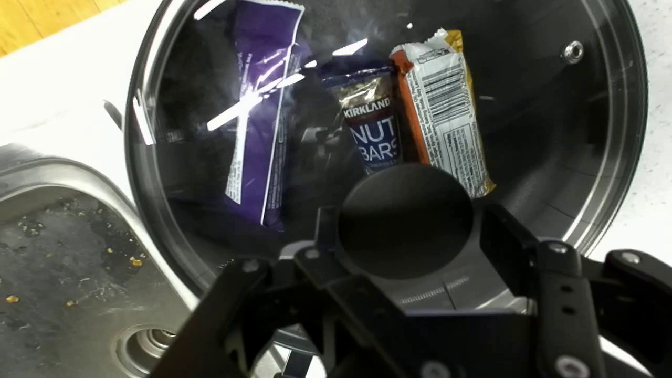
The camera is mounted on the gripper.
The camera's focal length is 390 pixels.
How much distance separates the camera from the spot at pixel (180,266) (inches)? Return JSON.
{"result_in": 9.4}
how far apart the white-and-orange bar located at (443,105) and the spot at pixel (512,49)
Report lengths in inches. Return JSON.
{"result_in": 2.3}
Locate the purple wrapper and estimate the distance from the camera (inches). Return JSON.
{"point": [260, 115], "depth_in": 9.2}
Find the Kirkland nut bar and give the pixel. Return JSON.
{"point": [370, 126]}
